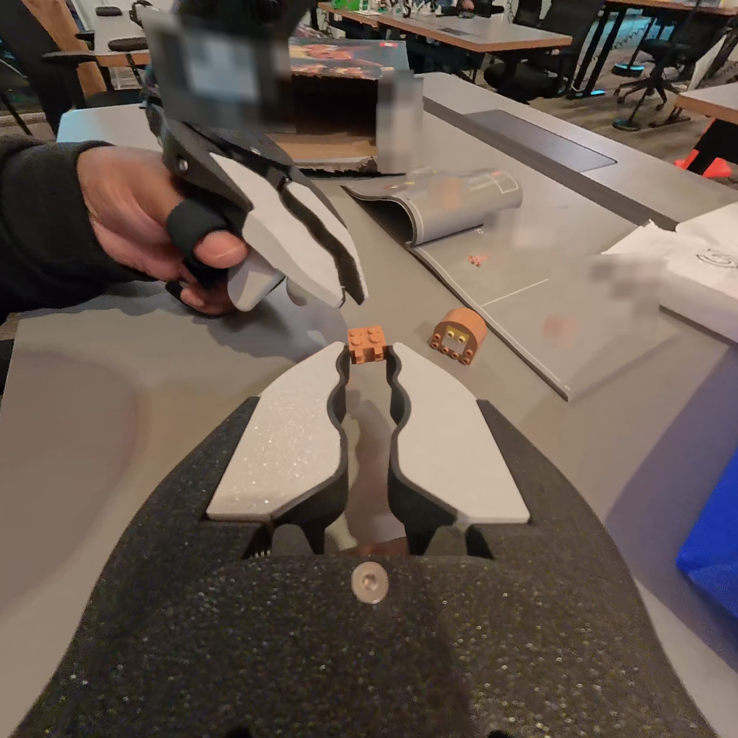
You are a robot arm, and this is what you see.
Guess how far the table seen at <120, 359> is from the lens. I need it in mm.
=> Looks like 215 millimeters.
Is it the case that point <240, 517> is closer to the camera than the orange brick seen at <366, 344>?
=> Yes
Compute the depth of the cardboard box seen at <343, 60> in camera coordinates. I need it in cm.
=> Approximately 43.6 centimeters.
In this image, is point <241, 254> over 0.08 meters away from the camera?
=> Yes
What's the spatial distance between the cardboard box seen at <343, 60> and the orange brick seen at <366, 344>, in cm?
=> Straight line: 52.3 centimeters.
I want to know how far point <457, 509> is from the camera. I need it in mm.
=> Estimated at 65 millimeters.
